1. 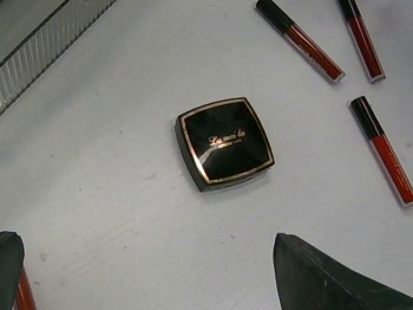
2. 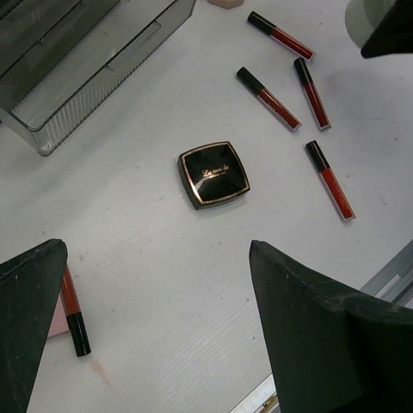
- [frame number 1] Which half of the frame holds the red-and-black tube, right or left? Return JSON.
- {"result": "right"}
